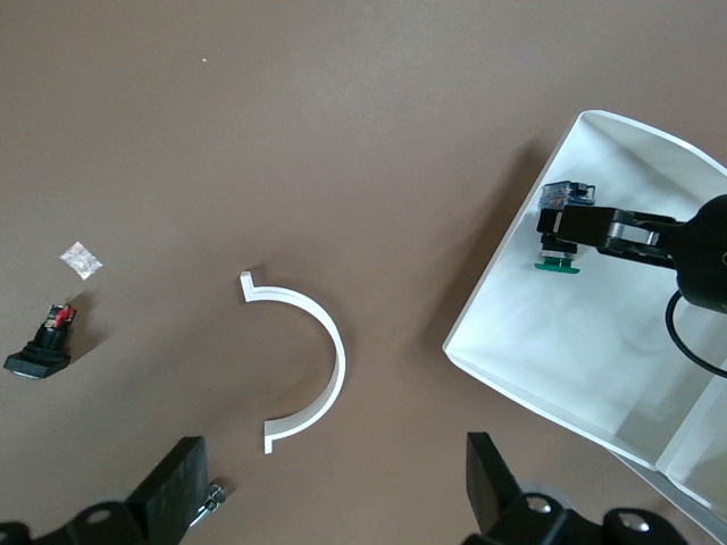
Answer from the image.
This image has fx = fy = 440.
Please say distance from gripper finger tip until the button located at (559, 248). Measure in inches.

11.4 in

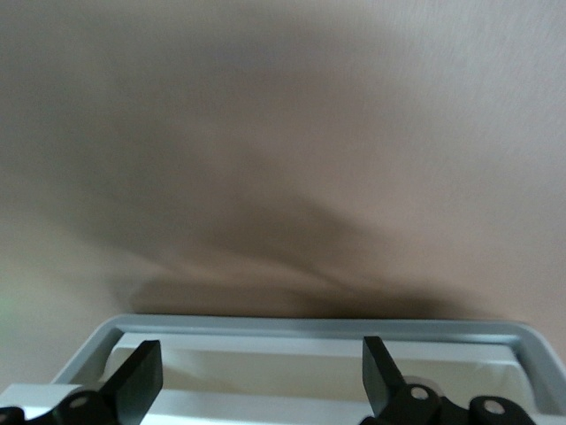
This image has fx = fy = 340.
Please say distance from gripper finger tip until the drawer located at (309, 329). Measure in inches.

2.0 in

